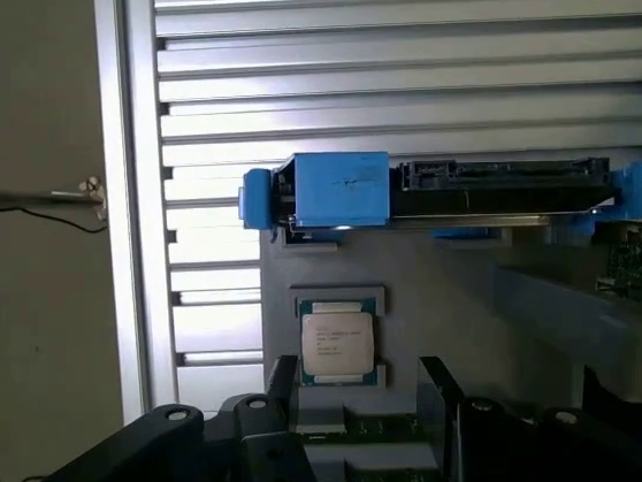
<question>Between the surface at (x=608, y=50) and the surface at (x=66, y=283), which is at greater depth?</question>
<answer>The surface at (x=66, y=283).</answer>
<question>Could you check which is nearer to the camera, the surface at (x=281, y=423) or the surface at (x=144, y=350)?</question>
<answer>The surface at (x=281, y=423).</answer>
<question>which is deeper the surface at (x=425, y=295) or the surface at (x=47, y=241)</question>
<answer>The surface at (x=47, y=241).</answer>
<question>How far are the surface at (x=144, y=350) and the surface at (x=281, y=423) from each other? Report lengths in millimeters. Roughly is fine. Write numbers in words.</question>
<answer>Two hundred twenty-five millimetres.</answer>
